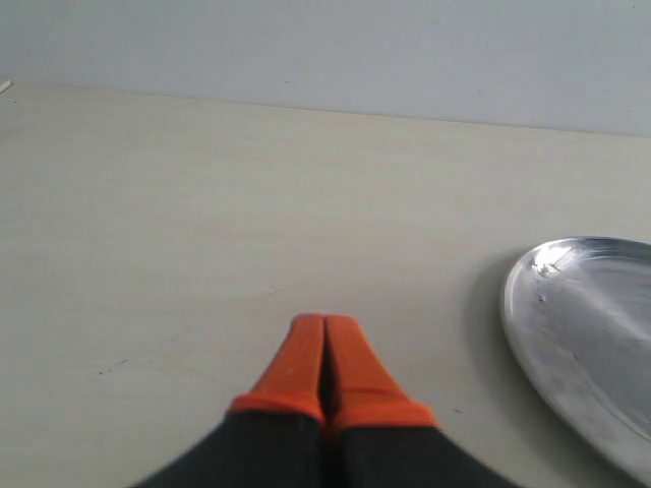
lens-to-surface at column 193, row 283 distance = 14.8 inches.
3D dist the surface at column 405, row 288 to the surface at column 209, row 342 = 6.1 inches.
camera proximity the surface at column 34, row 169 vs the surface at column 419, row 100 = The surface at column 34, row 169.
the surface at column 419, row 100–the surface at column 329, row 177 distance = 8.4 inches.
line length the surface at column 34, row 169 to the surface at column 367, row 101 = 15.4 inches.
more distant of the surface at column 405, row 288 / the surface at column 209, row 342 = The surface at column 405, row 288.
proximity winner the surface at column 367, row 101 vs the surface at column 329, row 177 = The surface at column 329, row 177.
